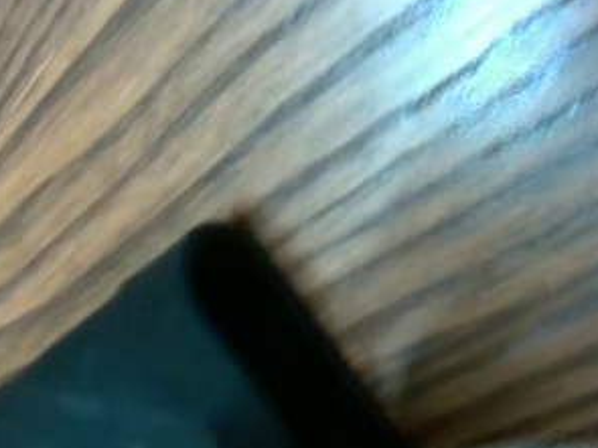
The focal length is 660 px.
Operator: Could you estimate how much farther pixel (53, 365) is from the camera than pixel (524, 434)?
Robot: ~39 millimetres
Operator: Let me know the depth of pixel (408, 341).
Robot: ~98 millimetres
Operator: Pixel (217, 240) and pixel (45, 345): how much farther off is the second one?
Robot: ~29 millimetres
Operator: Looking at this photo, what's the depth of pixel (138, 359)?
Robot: ~121 millimetres
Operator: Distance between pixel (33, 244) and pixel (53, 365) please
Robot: ~26 millimetres
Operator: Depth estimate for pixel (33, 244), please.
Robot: ~127 millimetres
